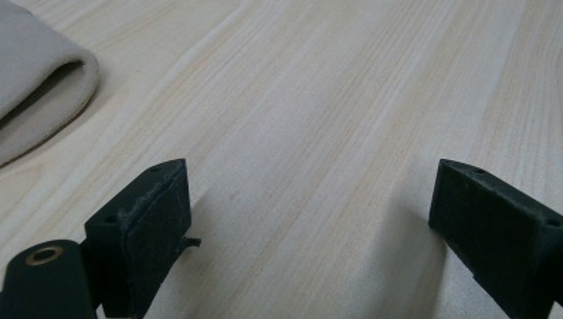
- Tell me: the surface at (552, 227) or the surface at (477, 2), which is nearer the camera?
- The surface at (552, 227) is closer.
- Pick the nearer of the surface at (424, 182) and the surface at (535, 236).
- Closer: the surface at (535, 236)
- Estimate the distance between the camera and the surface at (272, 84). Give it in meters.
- Estimated at 0.131 m.
